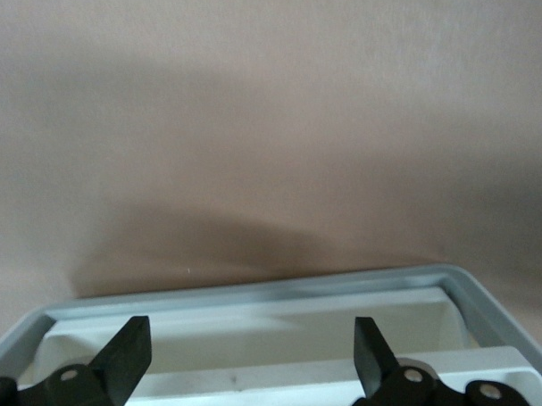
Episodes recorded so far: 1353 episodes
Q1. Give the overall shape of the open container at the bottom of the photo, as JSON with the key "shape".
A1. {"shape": "rectangular with rounded corners"}

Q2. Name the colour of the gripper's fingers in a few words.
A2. black

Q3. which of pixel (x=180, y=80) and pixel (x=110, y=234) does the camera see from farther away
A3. Pixel (x=110, y=234) is further away.

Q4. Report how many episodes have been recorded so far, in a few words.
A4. 1353 episodes

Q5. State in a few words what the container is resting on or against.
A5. a plain, smooth surface

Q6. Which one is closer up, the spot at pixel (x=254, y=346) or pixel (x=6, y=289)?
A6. The spot at pixel (x=254, y=346) sits closer.

